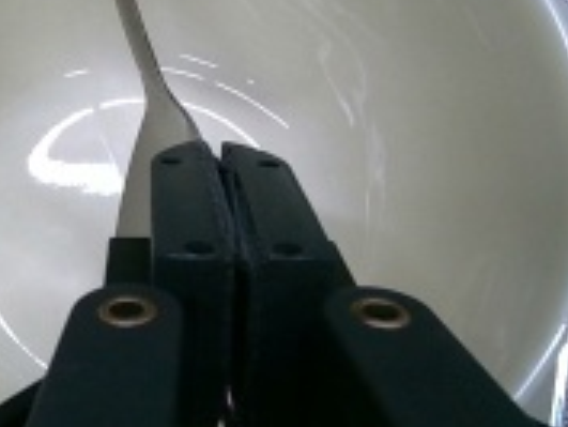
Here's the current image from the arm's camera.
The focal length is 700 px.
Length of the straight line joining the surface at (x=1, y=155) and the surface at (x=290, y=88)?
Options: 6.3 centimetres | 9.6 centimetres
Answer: 6.3 centimetres
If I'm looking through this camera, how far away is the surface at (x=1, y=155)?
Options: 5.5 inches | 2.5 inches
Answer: 5.5 inches
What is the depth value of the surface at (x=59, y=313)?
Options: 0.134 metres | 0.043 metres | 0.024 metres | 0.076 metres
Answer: 0.134 metres
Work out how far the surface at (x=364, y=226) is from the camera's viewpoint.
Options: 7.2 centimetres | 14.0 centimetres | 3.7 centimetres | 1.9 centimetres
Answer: 14.0 centimetres
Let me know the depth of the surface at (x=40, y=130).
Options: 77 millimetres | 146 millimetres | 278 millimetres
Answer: 146 millimetres
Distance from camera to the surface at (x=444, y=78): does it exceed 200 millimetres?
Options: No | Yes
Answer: No
